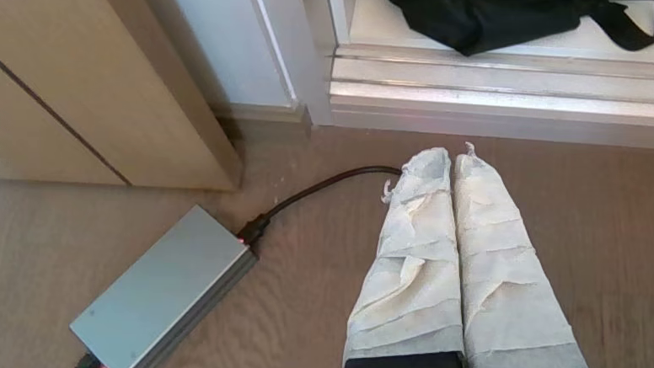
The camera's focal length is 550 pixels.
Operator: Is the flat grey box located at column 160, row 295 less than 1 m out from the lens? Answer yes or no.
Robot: Yes.
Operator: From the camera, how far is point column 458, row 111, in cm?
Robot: 77.4
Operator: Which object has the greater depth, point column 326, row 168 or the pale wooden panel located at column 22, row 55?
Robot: point column 326, row 168
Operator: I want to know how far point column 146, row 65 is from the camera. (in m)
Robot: 0.539
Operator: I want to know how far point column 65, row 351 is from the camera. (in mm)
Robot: 763
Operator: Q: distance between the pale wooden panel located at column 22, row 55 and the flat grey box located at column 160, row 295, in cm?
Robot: 31.7
